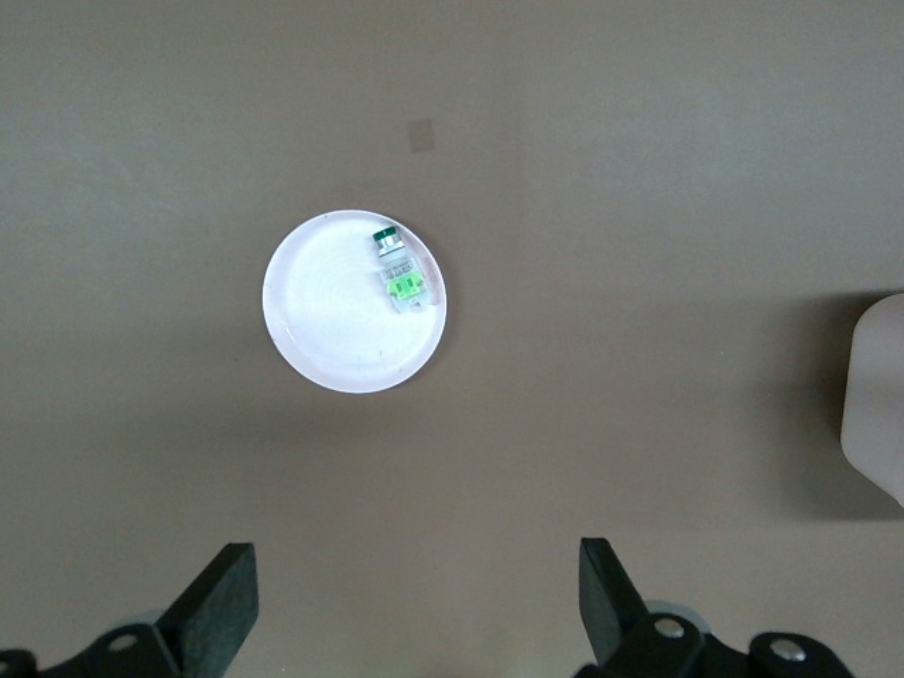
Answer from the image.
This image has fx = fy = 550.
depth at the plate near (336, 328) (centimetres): 56.5
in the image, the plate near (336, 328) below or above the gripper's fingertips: above
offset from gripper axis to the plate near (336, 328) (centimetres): left: 11.4 / up: 4.4
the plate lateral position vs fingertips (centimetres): left: 11.4
